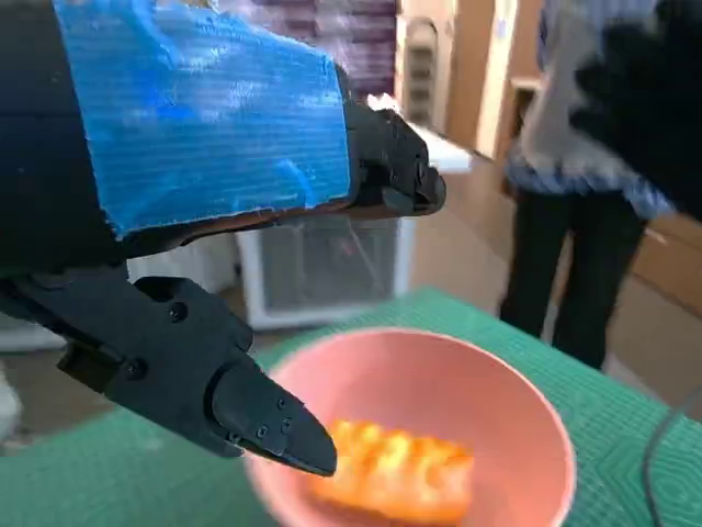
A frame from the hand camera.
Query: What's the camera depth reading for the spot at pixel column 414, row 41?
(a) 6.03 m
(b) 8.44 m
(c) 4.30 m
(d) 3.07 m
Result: c
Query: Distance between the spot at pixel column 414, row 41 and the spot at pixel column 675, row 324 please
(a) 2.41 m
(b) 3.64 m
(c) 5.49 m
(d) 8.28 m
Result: b
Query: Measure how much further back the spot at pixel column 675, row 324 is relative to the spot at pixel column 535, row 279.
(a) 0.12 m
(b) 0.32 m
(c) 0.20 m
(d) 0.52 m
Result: d
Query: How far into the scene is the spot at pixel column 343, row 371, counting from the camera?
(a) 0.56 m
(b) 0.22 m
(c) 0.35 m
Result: c
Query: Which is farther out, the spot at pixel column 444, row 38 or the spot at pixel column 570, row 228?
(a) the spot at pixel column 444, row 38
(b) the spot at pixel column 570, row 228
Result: a
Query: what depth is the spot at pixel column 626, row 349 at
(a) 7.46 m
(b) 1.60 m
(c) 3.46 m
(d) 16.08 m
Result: b
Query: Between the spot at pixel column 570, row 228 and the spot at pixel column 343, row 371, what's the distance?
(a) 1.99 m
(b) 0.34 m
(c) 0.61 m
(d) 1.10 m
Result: d
